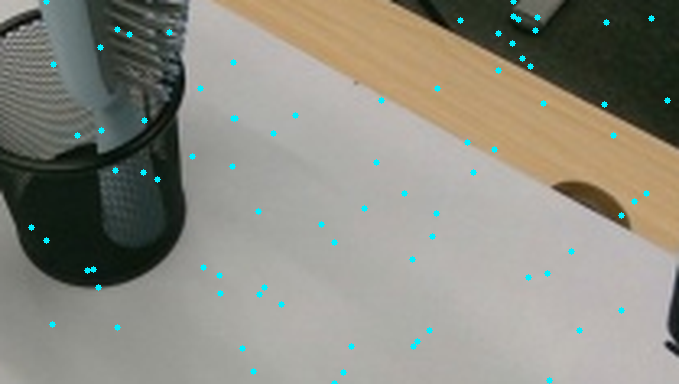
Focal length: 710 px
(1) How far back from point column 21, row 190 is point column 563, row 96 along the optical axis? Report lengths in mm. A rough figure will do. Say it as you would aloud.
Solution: Two hundred four millimetres.
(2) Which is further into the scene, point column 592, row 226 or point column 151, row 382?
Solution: Point column 592, row 226.
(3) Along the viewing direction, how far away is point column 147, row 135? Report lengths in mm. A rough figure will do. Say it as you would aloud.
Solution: Two hundred fifty-six millimetres.
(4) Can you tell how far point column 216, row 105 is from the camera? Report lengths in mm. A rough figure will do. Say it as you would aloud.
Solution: Three hundred ninety-five millimetres.
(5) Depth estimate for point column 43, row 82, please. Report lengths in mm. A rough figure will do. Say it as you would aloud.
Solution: Three hundred five millimetres.
